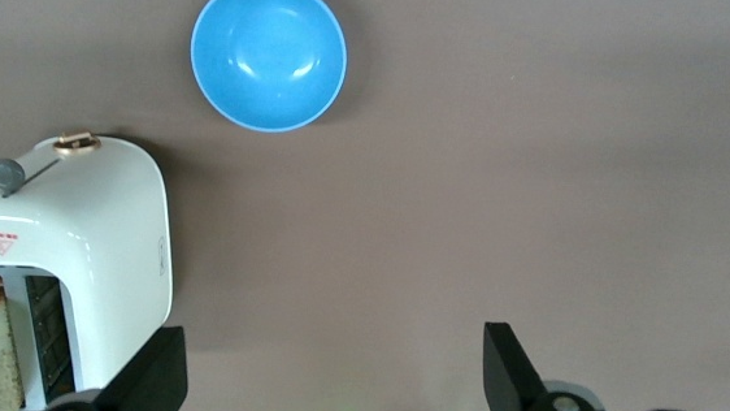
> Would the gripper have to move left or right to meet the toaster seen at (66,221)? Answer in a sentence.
The toaster seen at (66,221) is positioned to the gripper's left.
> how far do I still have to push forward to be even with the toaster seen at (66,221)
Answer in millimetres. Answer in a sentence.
In the gripper's forward direction, the gap from the tips to the toaster seen at (66,221) measures 209 millimeters.
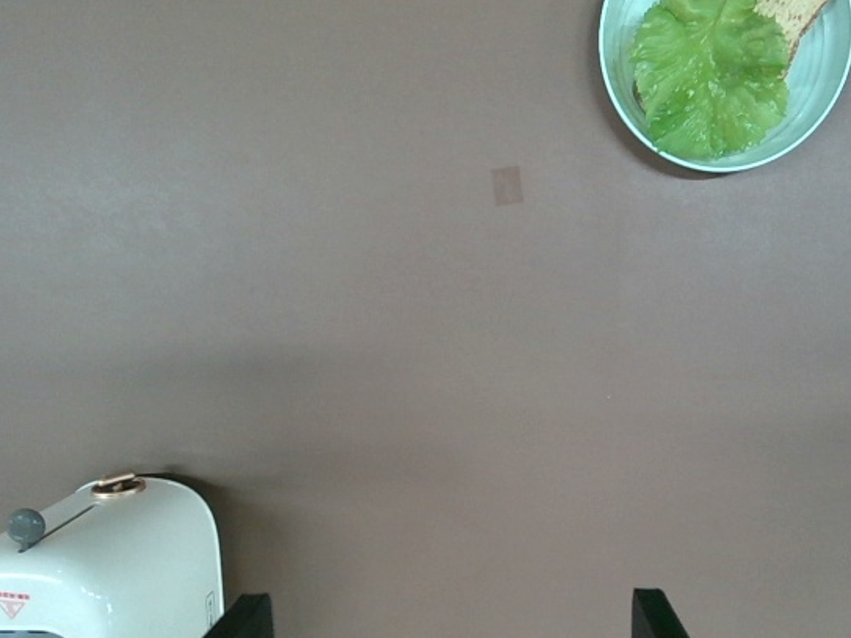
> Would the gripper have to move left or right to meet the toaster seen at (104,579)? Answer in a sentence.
The toaster seen at (104,579) is positioned to the gripper's left.
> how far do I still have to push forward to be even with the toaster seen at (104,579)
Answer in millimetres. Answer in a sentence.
In the gripper's forward direction, the gap from the tips to the toaster seen at (104,579) measures 241 millimeters.
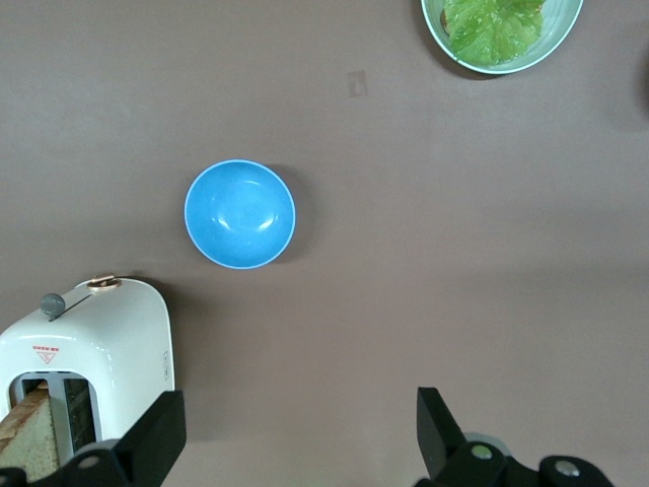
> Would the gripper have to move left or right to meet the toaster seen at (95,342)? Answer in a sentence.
The toaster seen at (95,342) is positioned to the gripper's left.
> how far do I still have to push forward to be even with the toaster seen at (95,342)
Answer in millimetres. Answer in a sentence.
In the gripper's forward direction, the gap from the tips to the toaster seen at (95,342) measures 235 millimeters.
